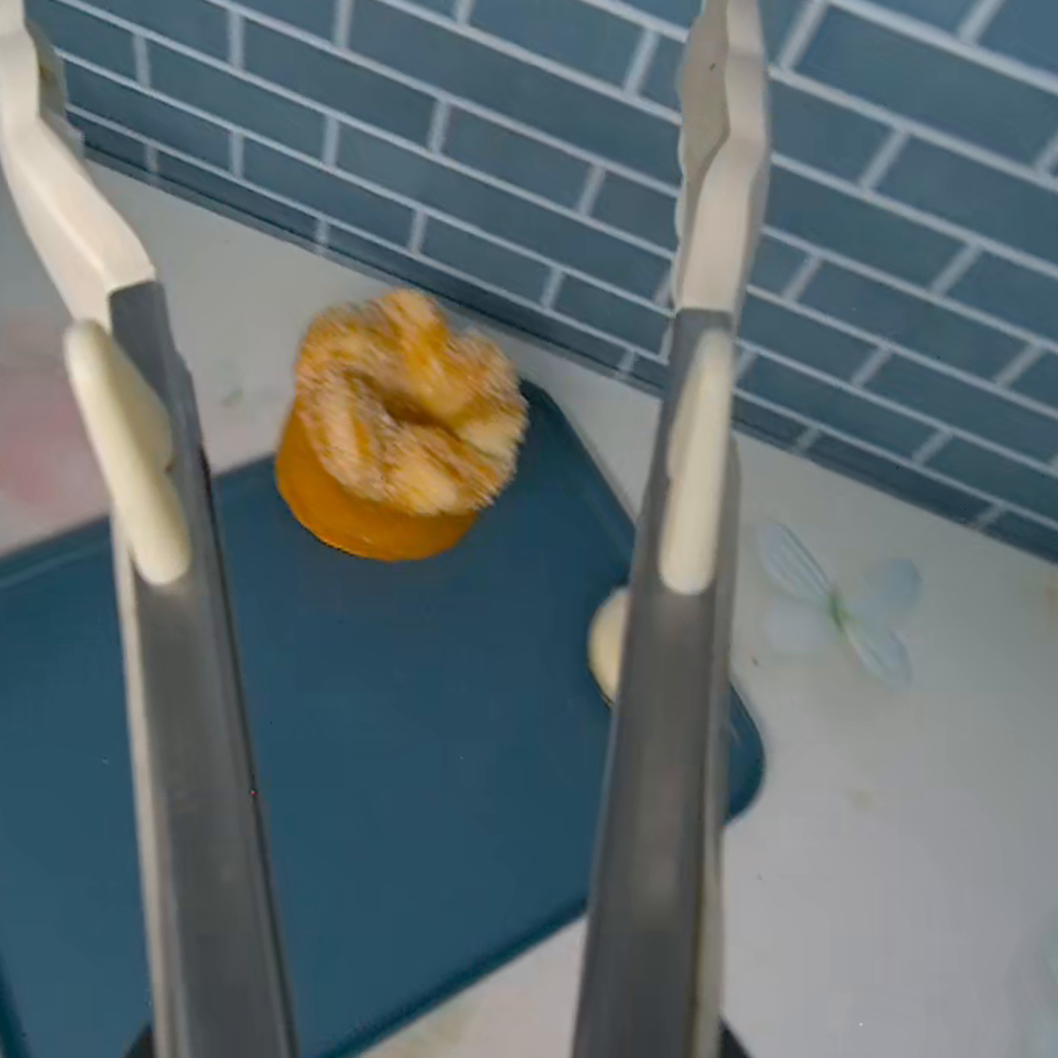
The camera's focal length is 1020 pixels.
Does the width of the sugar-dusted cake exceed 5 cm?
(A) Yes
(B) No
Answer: (A)
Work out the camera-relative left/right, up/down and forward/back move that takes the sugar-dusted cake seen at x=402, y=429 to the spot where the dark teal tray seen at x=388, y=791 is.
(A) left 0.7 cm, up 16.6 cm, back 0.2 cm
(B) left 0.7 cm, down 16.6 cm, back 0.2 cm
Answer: (B)
